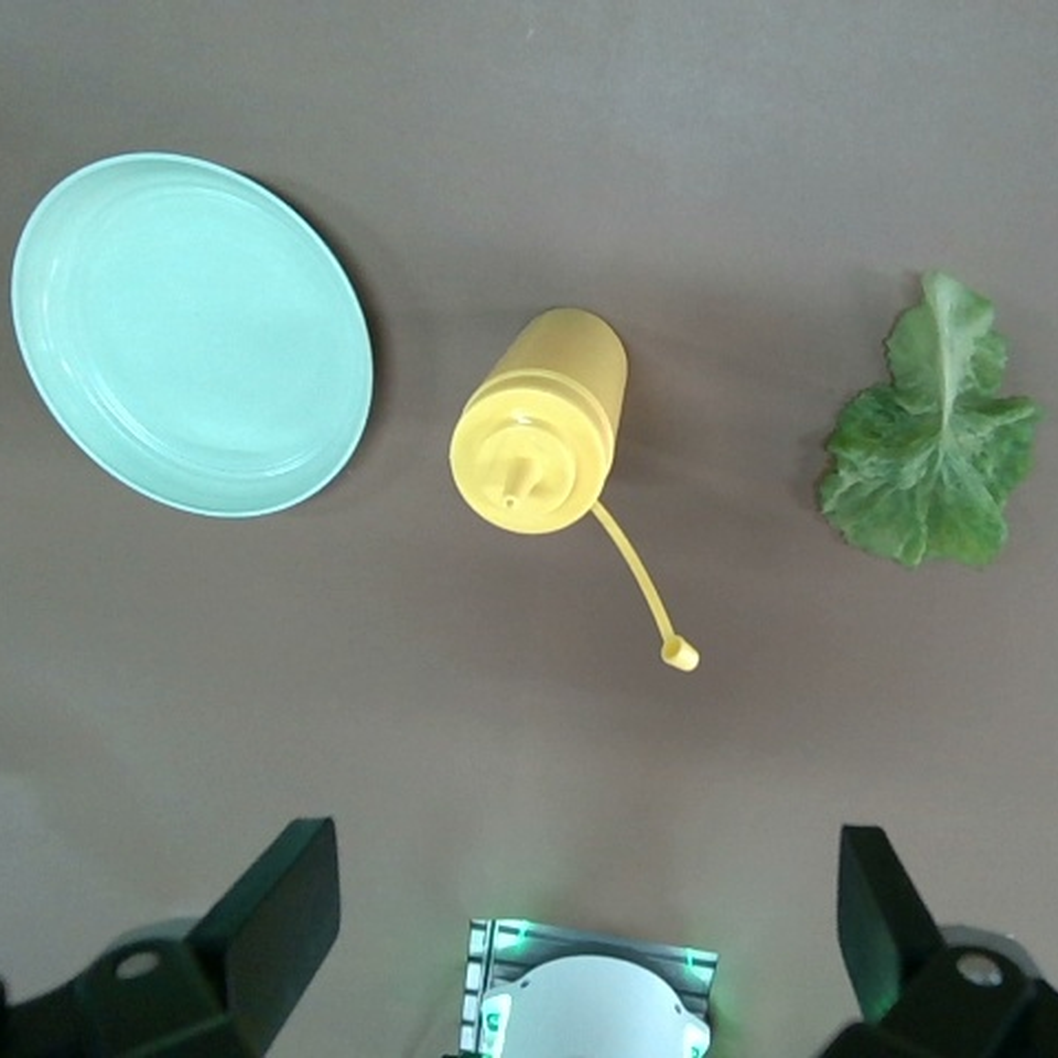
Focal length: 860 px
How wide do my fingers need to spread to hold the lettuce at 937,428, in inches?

4.3

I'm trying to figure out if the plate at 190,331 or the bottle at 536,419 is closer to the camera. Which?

bottle

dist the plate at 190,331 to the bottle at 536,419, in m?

0.277

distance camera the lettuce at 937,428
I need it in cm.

47.0

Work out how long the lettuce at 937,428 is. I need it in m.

0.159

